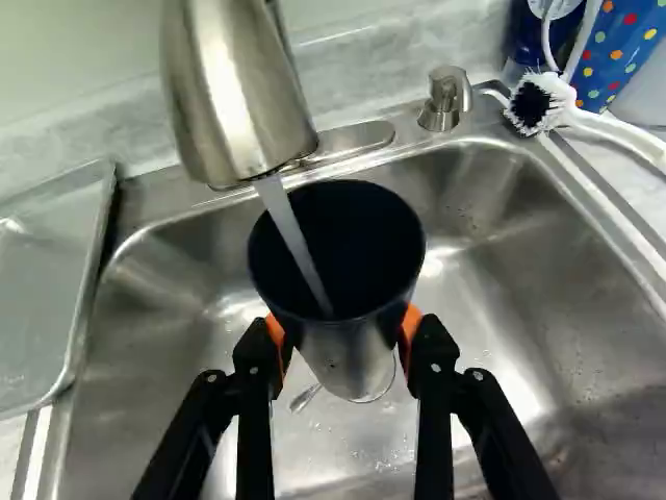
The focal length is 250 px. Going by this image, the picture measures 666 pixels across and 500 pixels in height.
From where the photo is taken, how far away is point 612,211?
0.243 metres

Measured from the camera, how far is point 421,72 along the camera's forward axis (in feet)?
1.155

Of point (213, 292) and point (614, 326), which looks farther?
point (213, 292)

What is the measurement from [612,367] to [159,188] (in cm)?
58.8

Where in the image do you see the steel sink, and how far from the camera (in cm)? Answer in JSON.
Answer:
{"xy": [498, 282], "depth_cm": 38.7}

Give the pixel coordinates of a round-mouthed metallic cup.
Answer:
[338, 273]

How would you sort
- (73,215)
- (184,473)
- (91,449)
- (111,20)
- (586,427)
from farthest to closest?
(73,215) → (586,427) → (111,20) → (91,449) → (184,473)

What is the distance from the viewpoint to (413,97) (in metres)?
0.367

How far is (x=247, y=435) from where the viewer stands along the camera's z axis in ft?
0.307

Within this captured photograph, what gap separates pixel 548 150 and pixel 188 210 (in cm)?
44.9

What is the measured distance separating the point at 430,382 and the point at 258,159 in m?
0.119

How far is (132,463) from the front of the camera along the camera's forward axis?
0.240m

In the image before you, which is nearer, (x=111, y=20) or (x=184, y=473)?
(x=184, y=473)

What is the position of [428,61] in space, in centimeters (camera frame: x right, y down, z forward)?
(11.9, -28.0, 34.3)

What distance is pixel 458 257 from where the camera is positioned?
1.434ft

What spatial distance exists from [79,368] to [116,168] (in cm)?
27.9

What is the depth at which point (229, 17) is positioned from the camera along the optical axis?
0.080 m

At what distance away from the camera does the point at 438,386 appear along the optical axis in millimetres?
114

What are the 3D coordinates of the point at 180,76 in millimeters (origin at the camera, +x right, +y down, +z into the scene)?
(-52, -59, 78)
